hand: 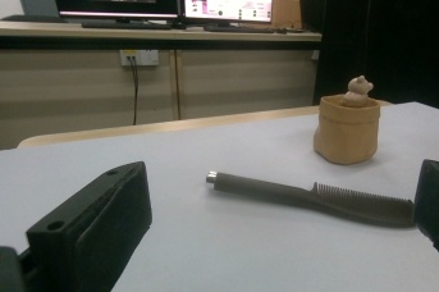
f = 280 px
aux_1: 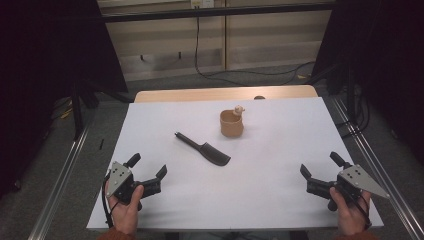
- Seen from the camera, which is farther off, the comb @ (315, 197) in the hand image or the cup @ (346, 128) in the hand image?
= cup
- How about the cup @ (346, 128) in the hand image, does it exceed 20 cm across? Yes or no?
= No.
